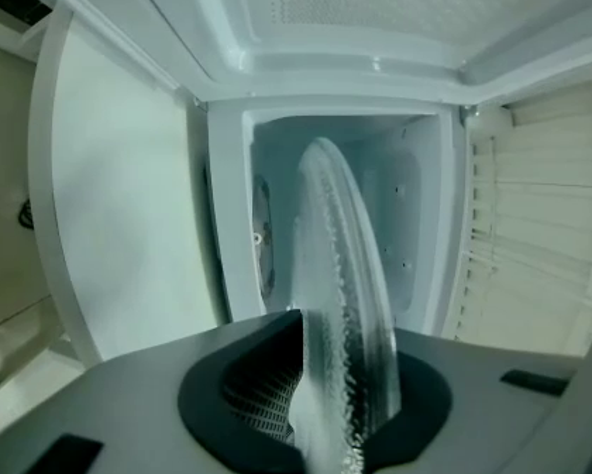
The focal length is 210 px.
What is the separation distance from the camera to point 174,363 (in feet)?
0.214

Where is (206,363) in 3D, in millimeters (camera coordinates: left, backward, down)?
(31, -67, 44)

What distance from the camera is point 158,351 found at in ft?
0.234

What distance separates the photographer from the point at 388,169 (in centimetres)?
26.4

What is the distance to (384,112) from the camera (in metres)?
0.145

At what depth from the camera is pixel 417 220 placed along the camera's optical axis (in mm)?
207

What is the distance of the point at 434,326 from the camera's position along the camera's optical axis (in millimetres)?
213

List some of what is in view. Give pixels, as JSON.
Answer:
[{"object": "plate", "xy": [343, 275]}]

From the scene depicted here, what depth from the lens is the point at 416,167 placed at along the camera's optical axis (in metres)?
0.192

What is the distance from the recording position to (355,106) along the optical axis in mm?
139
